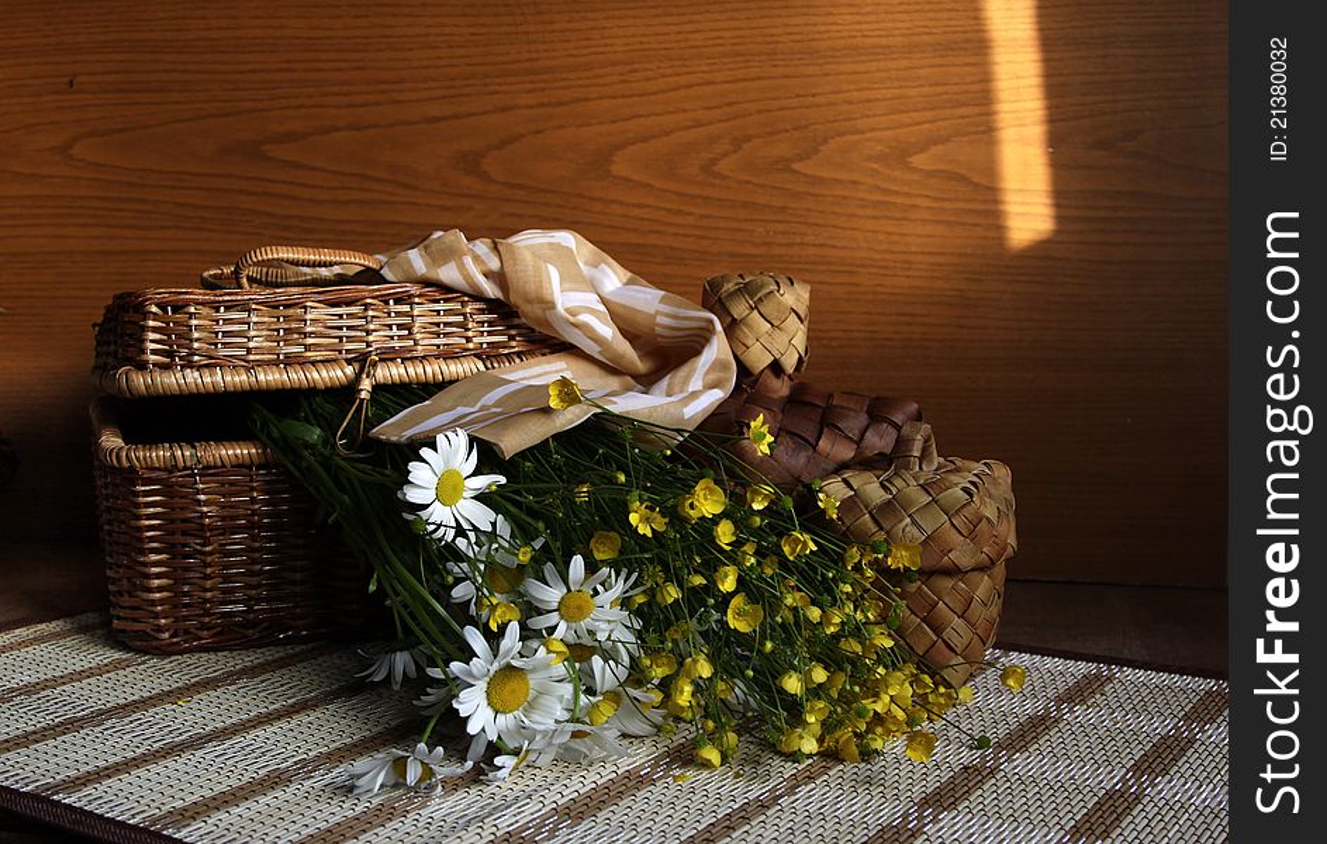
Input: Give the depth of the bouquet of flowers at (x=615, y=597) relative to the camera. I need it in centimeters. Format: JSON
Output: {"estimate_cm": 93.1}
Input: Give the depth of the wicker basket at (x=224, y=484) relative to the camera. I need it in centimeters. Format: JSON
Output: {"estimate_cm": 107.5}
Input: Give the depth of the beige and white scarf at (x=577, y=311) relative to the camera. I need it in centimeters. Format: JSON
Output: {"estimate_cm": 110.8}
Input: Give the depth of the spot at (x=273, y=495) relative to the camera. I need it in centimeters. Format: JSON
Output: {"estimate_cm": 108.3}
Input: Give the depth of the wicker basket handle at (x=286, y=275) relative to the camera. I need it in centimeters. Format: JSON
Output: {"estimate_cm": 113.9}
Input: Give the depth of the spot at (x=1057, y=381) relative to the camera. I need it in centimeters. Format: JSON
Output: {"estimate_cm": 131.9}
